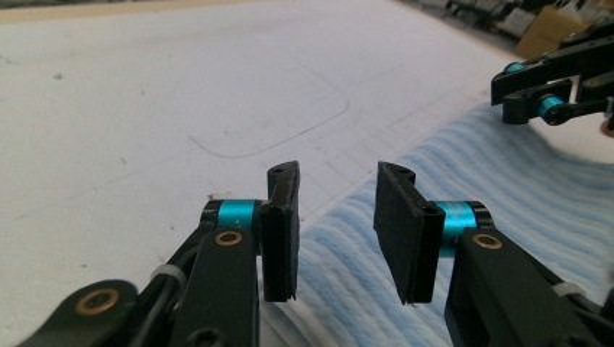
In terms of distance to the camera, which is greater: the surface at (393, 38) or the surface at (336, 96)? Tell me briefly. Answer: That would be the surface at (393, 38).
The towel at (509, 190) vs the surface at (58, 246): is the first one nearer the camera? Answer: Nope.
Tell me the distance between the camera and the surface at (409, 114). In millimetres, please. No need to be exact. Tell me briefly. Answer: The depth is 289 millimeters.
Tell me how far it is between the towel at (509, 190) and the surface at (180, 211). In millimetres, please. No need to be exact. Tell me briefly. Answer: Looks like 226 millimeters.
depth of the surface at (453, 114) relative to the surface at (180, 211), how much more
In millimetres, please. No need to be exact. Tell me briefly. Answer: 140 millimeters behind.
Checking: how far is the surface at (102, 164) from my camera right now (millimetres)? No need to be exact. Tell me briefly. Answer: Estimated at 178 millimeters.
